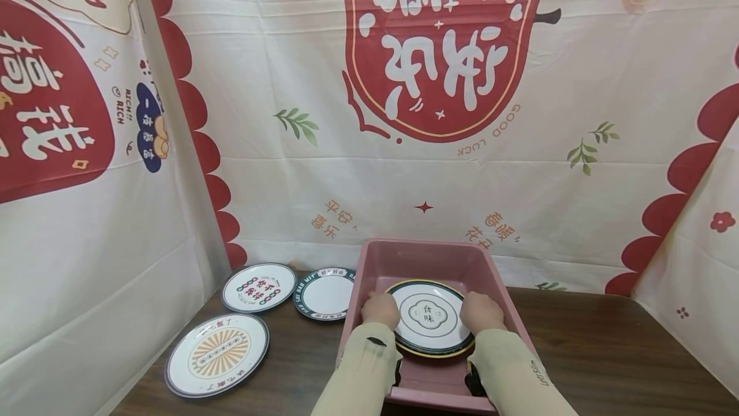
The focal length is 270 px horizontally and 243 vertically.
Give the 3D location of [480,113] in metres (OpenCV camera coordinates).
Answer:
(0.229, -0.196, 0.514)

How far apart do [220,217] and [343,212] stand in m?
0.311

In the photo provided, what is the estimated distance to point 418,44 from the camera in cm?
46.7

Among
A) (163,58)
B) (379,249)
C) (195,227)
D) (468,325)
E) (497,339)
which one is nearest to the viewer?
(497,339)

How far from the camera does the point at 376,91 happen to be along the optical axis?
0.511 metres

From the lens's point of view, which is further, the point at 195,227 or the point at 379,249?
the point at 379,249

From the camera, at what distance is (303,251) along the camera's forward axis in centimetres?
74.0

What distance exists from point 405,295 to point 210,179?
537 mm

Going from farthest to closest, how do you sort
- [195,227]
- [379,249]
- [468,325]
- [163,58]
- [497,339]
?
[379,249] → [195,227] → [163,58] → [468,325] → [497,339]

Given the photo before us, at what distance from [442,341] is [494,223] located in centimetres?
30.8

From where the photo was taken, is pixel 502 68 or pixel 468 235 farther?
pixel 468 235

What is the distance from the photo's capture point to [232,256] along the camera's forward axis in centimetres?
75.5

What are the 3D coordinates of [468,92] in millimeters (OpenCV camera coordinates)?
(198, -232, 495)

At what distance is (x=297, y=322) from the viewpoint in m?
0.607

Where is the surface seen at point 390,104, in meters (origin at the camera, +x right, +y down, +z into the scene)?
(0.061, -0.218, 0.521)

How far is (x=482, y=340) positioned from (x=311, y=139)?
0.496 metres

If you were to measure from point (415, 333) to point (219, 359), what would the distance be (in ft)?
1.227

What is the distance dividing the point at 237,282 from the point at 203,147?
0.375 m

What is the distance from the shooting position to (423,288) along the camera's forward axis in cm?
62.9

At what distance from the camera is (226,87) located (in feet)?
1.738

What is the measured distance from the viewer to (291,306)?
25.10 inches

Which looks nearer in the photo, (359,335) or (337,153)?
(359,335)

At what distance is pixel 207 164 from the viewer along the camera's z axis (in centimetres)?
61.7
